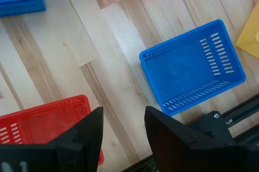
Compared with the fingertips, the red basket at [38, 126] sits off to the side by 146 millimeters left.
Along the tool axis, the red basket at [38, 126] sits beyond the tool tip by 153 millimeters.
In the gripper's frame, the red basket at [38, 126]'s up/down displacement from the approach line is 118 millimeters down.
